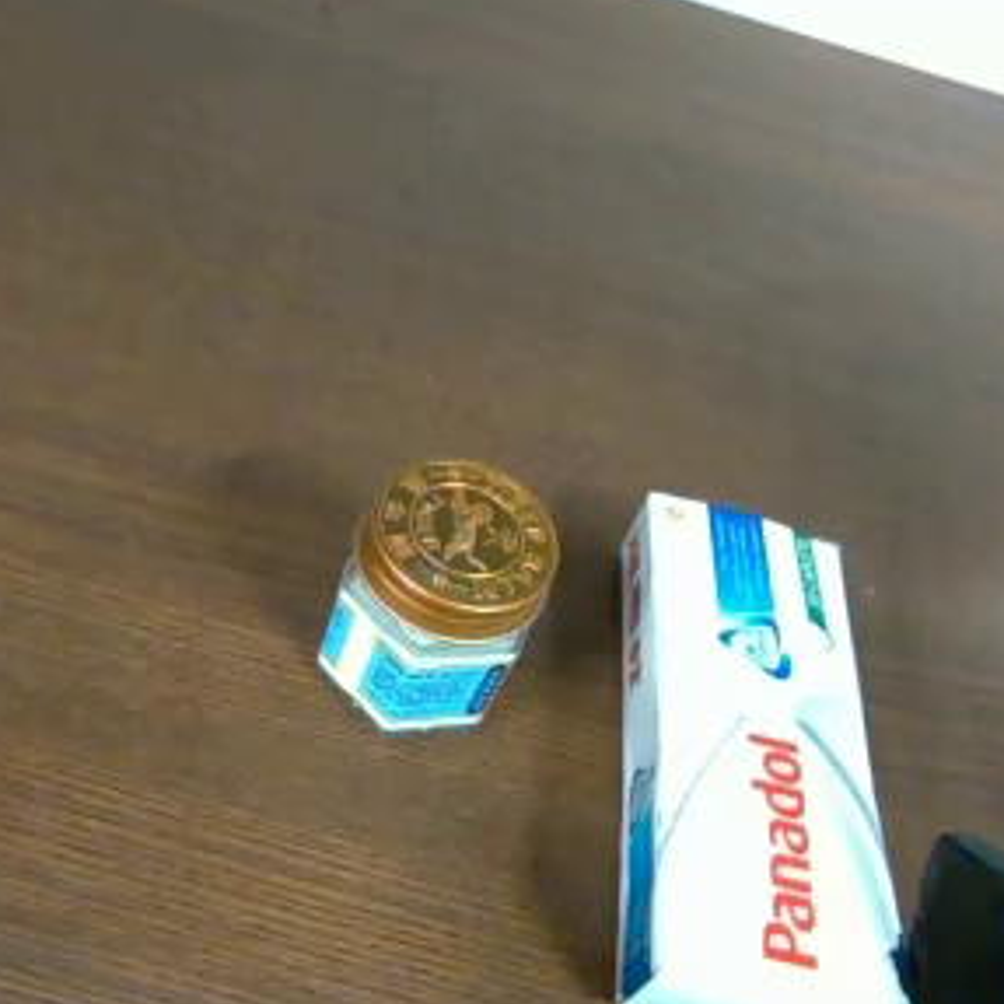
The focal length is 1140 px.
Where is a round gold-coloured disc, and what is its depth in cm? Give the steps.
Location: (460, 533)
Edges: (375, 507), (544, 591)
Size in pixels = sqrt((544 - 375)**2 + (591 - 507)**2) = 189 px
Physical size ~ 3.7 cm
Distance = focal length * physical size / size in pixels = 1140 * 3.7 / 189 = 22.3 cm
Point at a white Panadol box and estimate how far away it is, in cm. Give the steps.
Location: (757, 879)
Edges: (627, 781), (869, 781)
Size in pixels = 869 - 627 = 242 px
Physical size ~ 5.0 cm
Distance = focal length * physical size / size in pixels = 1140 * 5.0 / 242 = 23.6 cm
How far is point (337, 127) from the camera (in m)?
0.41
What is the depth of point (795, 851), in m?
0.22
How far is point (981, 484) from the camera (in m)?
0.35
